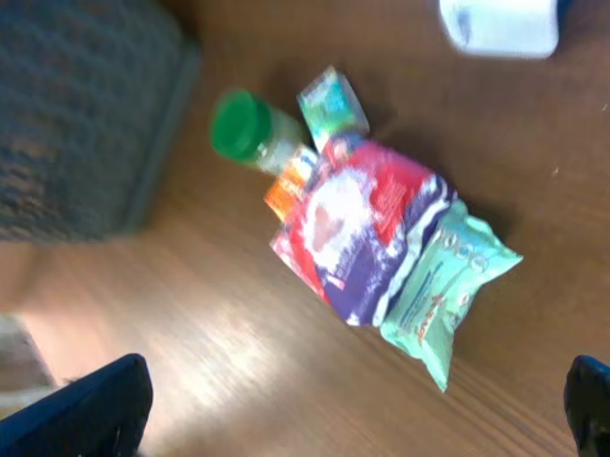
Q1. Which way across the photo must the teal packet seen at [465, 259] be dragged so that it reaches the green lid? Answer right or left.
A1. left

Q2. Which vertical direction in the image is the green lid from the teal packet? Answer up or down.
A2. up

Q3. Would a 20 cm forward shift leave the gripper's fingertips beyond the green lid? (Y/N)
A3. N.

